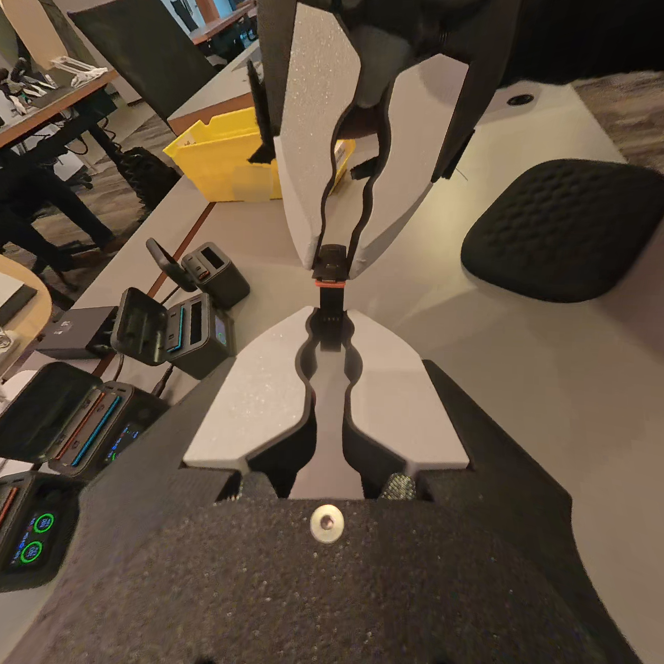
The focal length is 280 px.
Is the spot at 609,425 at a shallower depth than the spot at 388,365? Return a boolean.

False

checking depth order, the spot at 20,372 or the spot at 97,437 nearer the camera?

The spot at 97,437.

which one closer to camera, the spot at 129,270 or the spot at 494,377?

The spot at 494,377.

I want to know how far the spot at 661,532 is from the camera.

Around 14.5 cm.

